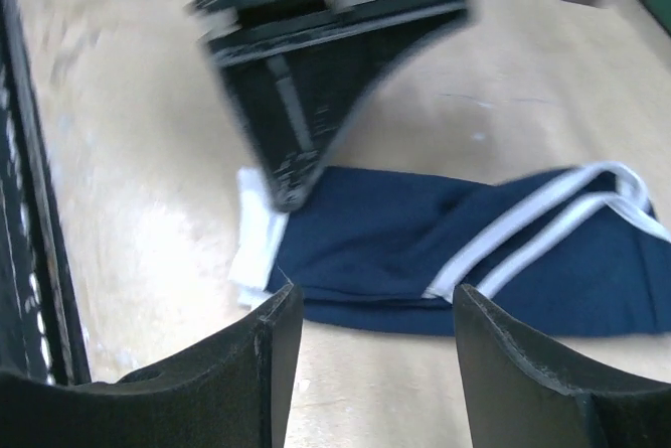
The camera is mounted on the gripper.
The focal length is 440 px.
Does the hand's line of travel pass the navy cloth near (384, 224) at a distance of 2.3 cm or less? Answer yes or no. No
Quick check: fingertips to the navy cloth near (384, 224), along the approach axis, how far in cm? No need to be exact. 7 cm
